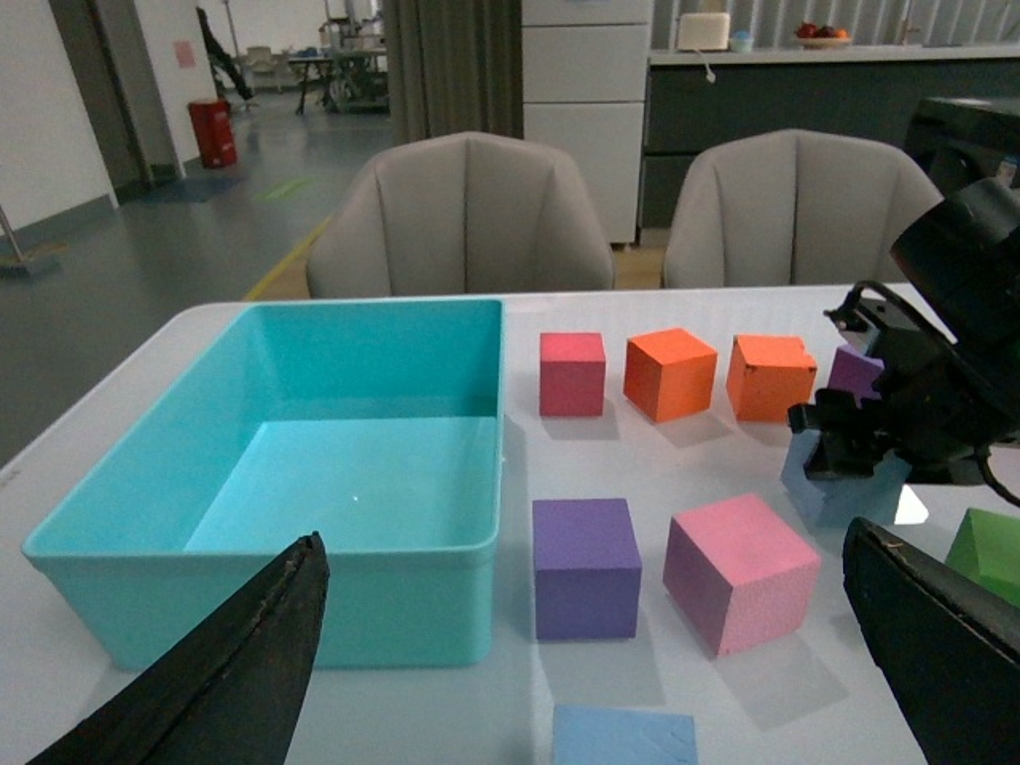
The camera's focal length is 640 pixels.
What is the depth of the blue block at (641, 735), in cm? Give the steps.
Real size ≈ 5.9 cm
Opposite edges: (553, 735), (694, 735)
Size in the image = 694 - 553 = 141 px
Depth = focal length · real size / size in the image = 640 · 5.9 / 141 = 26.8 cm
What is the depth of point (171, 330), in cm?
80.1
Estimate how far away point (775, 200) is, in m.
1.032
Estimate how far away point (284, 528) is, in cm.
47.4
